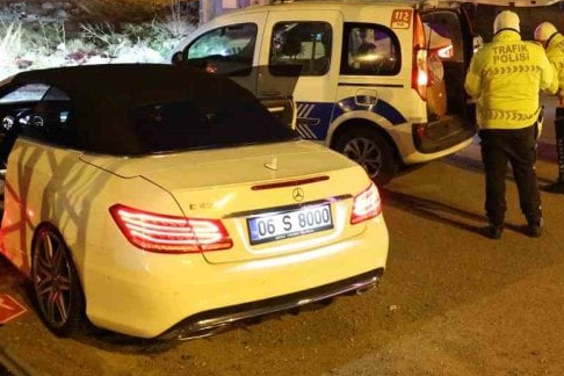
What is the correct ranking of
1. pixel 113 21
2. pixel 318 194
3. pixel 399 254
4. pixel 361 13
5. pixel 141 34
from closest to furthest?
pixel 318 194 → pixel 399 254 → pixel 361 13 → pixel 141 34 → pixel 113 21

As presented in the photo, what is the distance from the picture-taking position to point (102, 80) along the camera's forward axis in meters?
5.11

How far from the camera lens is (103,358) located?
4540mm

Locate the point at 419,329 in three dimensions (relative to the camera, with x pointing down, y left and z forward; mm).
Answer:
(822, -806, 4904)

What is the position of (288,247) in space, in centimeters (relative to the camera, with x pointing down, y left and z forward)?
(30, -3, 427)

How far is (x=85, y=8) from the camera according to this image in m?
24.9

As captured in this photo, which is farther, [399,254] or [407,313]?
[399,254]

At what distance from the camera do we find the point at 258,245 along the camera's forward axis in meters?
4.18

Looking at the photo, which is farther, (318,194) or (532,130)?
(532,130)

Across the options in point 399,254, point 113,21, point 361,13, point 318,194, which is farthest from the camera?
point 113,21

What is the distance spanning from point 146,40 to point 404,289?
1364cm

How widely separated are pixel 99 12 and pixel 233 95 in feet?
68.2

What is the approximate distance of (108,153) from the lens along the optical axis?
15.0ft

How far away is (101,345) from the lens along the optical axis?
4674 mm

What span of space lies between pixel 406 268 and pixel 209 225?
2262 millimetres

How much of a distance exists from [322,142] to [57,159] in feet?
12.0

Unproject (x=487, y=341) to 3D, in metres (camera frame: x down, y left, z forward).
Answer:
(0.87, -1.17, 4.74)

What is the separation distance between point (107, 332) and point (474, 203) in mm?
4117

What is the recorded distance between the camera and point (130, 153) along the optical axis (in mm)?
4535

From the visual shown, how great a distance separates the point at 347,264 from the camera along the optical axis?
177 inches

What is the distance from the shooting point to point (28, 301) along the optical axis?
528 centimetres

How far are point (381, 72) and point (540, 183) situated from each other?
2.15 meters

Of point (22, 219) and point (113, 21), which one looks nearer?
point (22, 219)
